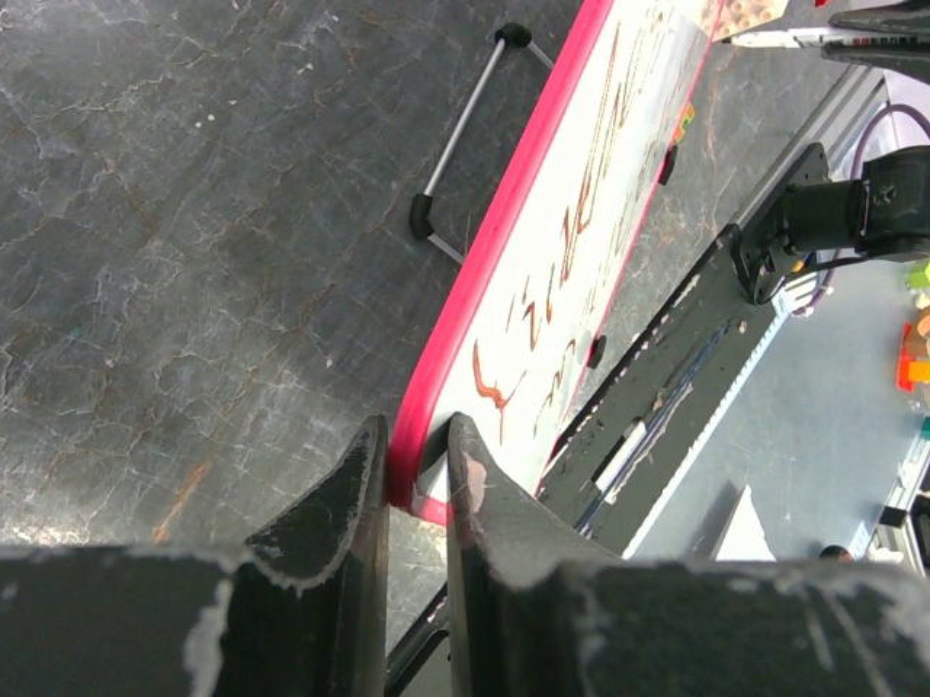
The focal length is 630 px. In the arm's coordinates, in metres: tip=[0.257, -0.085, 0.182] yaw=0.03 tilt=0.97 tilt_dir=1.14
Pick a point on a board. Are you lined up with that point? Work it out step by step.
Board: at (490, 349)
Going straight down, the gripper lands at: (212, 374)
Offset right in the picture: about 0.015 m
Offset up in the picture: about 0.020 m
Picture right, in the arm's axes = (cos(yaw), sin(yaw)) = (cos(0.03), sin(0.03)) = (1.000, 0.030)
Picture up, in the arm's axes = (-sin(yaw), cos(yaw)) = (-0.030, 1.000)
Move = offset right * picture right + offset up * picture up = 0.015 * (1.000, 0.030) + 0.020 * (-0.030, 1.000) = (0.014, 0.020) m
Target = tip + move = (0.257, -0.085) + (0.014, 0.020) = (0.271, -0.065) m
Distance to move = sqrt(0.014^2 + 0.020^2) = 0.024 m
Lined up (within 0.02 m)? 0.024 >= 0.02, so no
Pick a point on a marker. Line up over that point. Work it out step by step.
Marker: at (815, 37)
Going straight down, the gripper lands at: (212, 374)
Offset right in the picture: about 0.293 m
Offset up in the picture: about 0.180 m
Picture right, in the arm's axes = (cos(yaw), sin(yaw)) = (cos(0.03), sin(0.03)) = (1.000, 0.030)
Picture up, in the arm's axes = (-sin(yaw), cos(yaw)) = (-0.030, 1.000)
Move = offset right * picture right + offset up * picture up = 0.293 * (1.000, 0.030) + 0.180 * (-0.030, 1.000) = (0.288, 0.189) m
Target = tip + move = (0.257, -0.085) + (0.288, 0.189) = (0.545, 0.104) m
Distance to move = sqrt(0.288^2 + 0.189^2) = 0.344 m
Lined up to begin with (within 0.02 m)? 0.344 >= 0.02, so no
